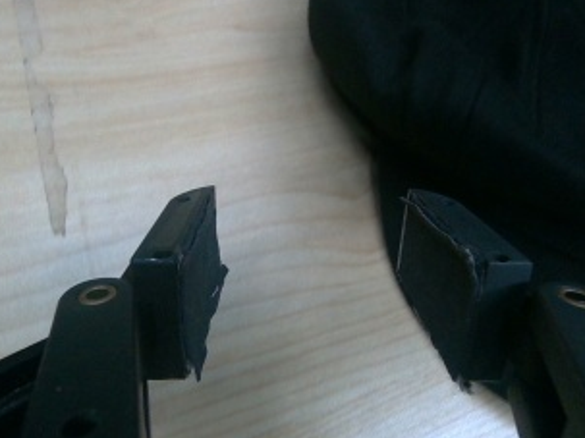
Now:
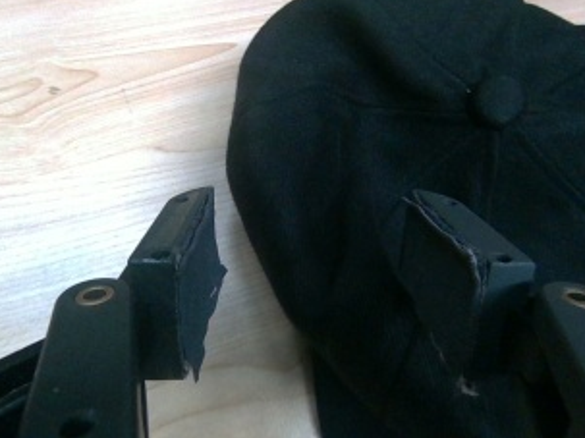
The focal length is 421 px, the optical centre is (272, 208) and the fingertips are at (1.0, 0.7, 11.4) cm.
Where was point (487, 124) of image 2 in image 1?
out of view
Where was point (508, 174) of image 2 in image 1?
[556, 33]
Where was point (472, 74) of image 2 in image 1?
out of view
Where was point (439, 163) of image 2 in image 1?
[491, 26]
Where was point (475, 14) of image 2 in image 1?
out of view
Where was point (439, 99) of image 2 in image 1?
out of view
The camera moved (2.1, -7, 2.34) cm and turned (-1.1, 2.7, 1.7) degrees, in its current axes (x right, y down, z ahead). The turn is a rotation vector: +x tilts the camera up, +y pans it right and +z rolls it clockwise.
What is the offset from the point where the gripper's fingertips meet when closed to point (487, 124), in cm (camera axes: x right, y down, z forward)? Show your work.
In image 1: out of view, so can't triangulate
Depth ~ 15.5 cm
Right of the camera = (x - centre x) * depth / focal length = (487 - 272) * 15.5 / 421 = 7.9 cm
Down from the camera = (y - centre y) * depth / focal length = (124 - 208) * 15.5 / 421 = -3.1 cm
Offset = (right, down, depth) - fingertips = (7.9, -3.1, 15.5) - (1.0, 0.7, 11.4) = (6.9, -3.8, 4.1) cm
Would the fingertips close on that exact spot? no
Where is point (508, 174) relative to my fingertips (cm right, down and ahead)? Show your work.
In image 1: (556, 33)
Lens distortion: small
With the camera's turn undone = (556, 33) rotated by (1.1, -2.7, -1.7) degrees = (525, 21)
Disparity in y = 21 - 174 = -153 px
Pixels from centre = 21 - 208 = -187 px
Depth = (focal length * move down - pixels from centre * move ahead) / disparity = (421 * (-7) - (-187) * 2.34) / (-153) = (-2947 - (-437.58)) / (-153) = -2509.42 / (-153) = 16.4 cm
Right of the camera = (x - centre x) * depth / focal length = (508 - 272) * 16.4 / 421 = 9.2 cm
Down from the camera = (y - centre y) * depth / focal length = (174 - 208) * 16.4 / 421 = -1.3 cm
Offset = (right, down, depth) - fingertips = (9.2, -1.3, 16.4) - (1.0, 0.7, 11.4) = (8.2, -2.0, 5.0) cm
Would the fingertips close on that exact spot? no
